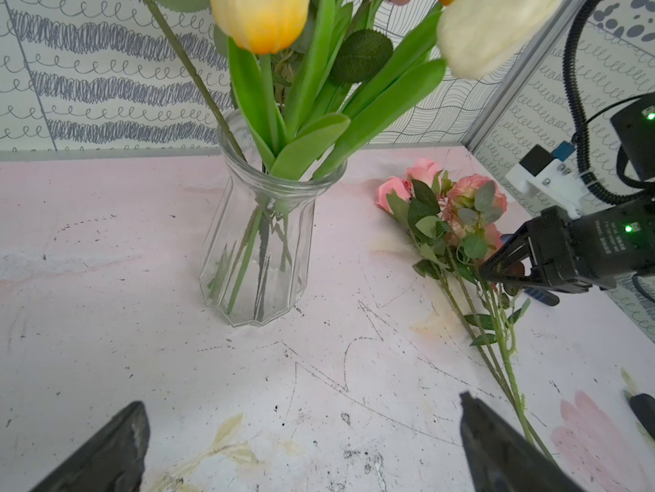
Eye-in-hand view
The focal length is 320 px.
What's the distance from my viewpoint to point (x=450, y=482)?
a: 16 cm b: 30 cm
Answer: b
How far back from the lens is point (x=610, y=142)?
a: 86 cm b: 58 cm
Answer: b
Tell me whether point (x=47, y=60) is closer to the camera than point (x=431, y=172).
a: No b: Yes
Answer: b
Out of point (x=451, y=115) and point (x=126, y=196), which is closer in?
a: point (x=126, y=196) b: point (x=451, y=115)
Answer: a
